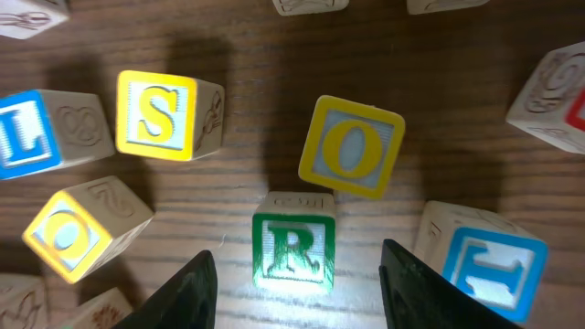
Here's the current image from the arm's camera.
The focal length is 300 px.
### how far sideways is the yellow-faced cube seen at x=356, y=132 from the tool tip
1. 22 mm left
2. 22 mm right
2. 22 mm right

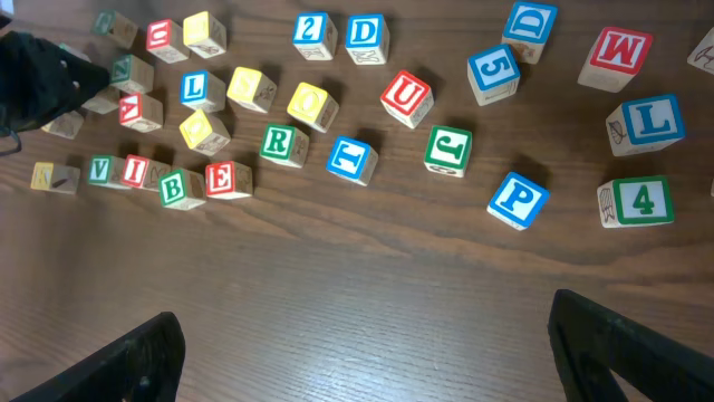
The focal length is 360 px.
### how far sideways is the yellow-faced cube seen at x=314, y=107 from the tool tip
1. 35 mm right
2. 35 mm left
2. 35 mm left

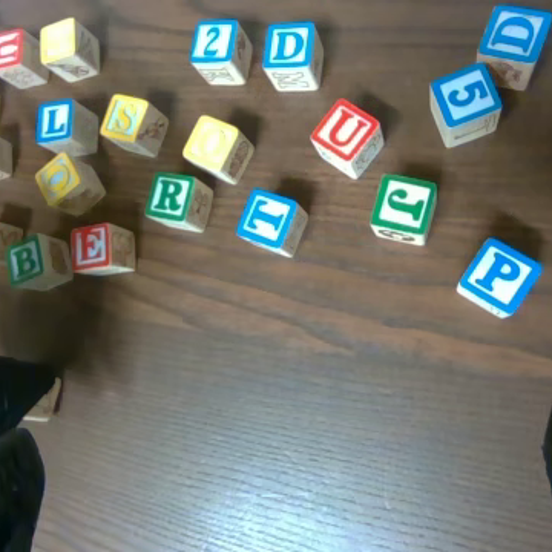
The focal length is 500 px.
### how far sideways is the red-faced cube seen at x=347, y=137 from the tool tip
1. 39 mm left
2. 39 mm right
2. 39 mm right

